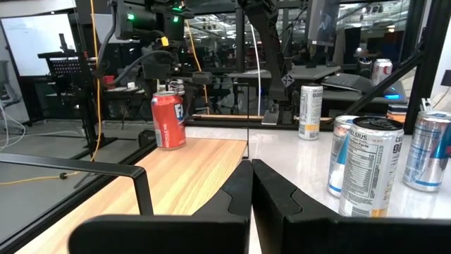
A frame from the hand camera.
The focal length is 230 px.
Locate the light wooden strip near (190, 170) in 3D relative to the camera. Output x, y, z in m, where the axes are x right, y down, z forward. -0.066, 0.074, 0.410
